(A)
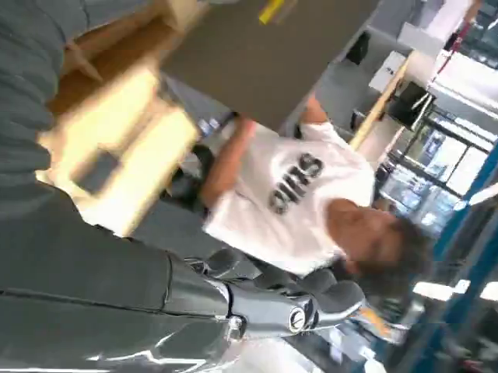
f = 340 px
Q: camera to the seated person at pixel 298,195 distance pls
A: Approximately 34.0 in.
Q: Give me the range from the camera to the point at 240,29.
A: Approximately 19.8 in.
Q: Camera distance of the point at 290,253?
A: Approximately 33.6 in.
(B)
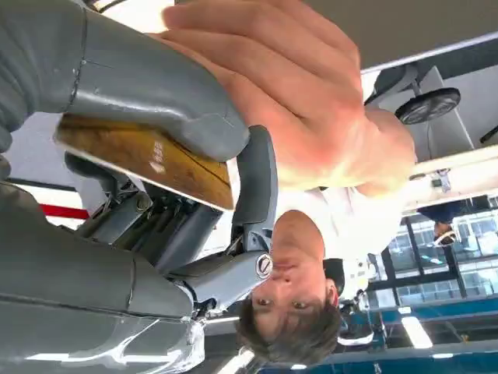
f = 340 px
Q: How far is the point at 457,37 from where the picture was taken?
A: Approximately 8.6 in.
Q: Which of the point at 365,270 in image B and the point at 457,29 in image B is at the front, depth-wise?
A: The point at 457,29 in image B.
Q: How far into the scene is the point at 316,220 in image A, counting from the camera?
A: Approximately 33.1 in.
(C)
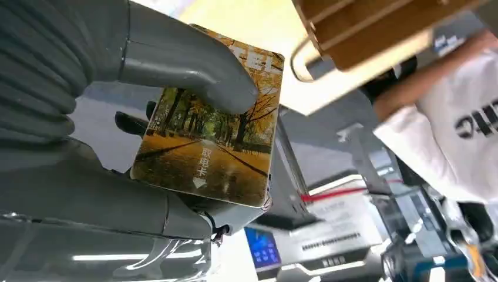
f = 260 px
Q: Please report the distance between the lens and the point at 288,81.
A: Approximately 19.4 in.
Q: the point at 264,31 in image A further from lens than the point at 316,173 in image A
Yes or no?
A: No.
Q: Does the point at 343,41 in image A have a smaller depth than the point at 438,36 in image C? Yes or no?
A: Yes.
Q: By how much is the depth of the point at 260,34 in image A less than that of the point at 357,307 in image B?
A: 54.9 in.
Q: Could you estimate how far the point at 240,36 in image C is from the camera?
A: Approximately 13.8 in.
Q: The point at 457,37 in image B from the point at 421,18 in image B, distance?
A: Approximately 1.1 in.
